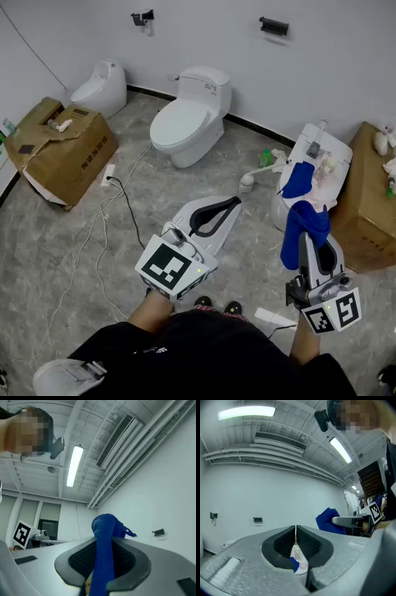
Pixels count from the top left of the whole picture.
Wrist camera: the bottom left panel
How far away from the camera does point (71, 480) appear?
74.79 inches

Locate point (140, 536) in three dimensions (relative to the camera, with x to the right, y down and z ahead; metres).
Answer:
(0.841, 0.768, 1.183)

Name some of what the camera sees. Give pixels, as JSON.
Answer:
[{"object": "cloth", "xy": [101, 573]}]

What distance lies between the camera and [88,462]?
1.85 m

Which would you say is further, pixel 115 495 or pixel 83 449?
pixel 115 495

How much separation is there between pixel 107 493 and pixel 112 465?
1190 mm

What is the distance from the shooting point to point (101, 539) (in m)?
0.09

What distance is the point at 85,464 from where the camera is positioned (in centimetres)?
189.1

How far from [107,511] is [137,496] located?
1323 mm

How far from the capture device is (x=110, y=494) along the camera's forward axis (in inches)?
93.92

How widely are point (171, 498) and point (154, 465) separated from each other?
765mm

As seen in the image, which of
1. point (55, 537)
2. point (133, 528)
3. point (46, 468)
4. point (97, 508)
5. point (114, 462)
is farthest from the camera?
point (97, 508)

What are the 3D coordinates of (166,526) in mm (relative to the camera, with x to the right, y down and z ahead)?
(1063, 434, 806)

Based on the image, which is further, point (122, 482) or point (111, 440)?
point (122, 482)

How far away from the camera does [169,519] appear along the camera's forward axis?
2.563ft

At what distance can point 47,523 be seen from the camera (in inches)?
97.46

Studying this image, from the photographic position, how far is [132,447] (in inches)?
46.35

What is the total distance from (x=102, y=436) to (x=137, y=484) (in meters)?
1.33
